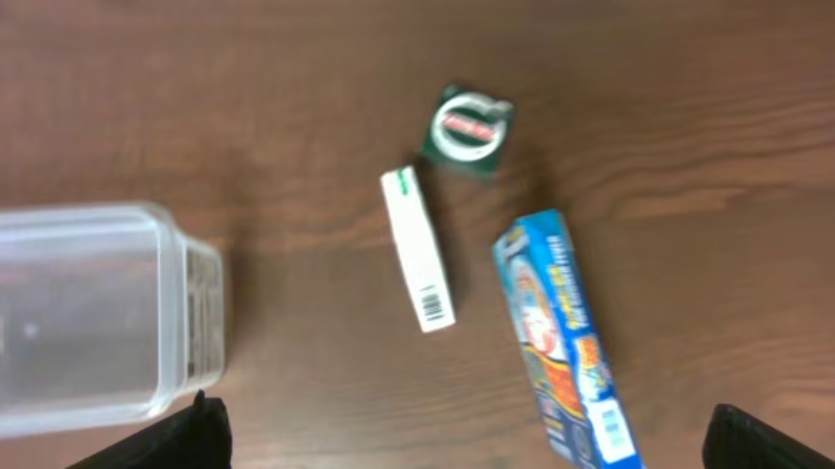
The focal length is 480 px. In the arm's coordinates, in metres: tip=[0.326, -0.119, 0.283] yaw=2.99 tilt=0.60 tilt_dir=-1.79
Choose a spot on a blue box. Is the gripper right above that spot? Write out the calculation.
Blue box: pixel (567, 343)
Going straight down, the gripper lands at: (450, 369)
Offset right in the image: about 0.070 m
Offset up in the image: about 0.020 m
Image right, in the arm's axes = (cos(yaw), sin(yaw)) = (cos(2.99), sin(2.99)) = (-0.989, 0.151)
Image up, in the arm's axes = (-sin(yaw), cos(yaw)) = (-0.151, -0.989)
Move = offset right * image right + offset up * image up = 0.070 * (-0.989, 0.151) + 0.020 * (-0.151, -0.989) = (-0.072, -0.009) m
Goal = tip + move = (0.326, -0.119) + (-0.072, -0.009) = (0.254, -0.128) m
Length of the move = sqrt((-0.072)^2 + (-0.009)^2) = 0.073 m
Lined up (within 0.02 m)? 0.073 >= 0.02, so no
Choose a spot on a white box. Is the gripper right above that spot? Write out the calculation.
White box: pixel (419, 267)
Going straight down, the gripper lands at: (450, 369)
Offset right in the image: about -0.023 m
Offset up in the image: about 0.074 m
Image right, in the arm's axes = (cos(yaw), sin(yaw)) = (cos(2.99), sin(2.99)) = (-0.989, 0.151)
Image up, in the arm's axes = (-sin(yaw), cos(yaw)) = (-0.151, -0.989)
Move = offset right * image right + offset up * image up = -0.023 * (-0.989, 0.151) + 0.074 * (-0.151, -0.989) = (0.012, -0.077) m
Goal = tip + move = (0.326, -0.119) + (0.012, -0.077) = (0.338, -0.196) m
Length of the move = sqrt(0.012^2 + (-0.077)^2) = 0.078 m
Lined up (within 0.02 m)? 0.078 >= 0.02, so no
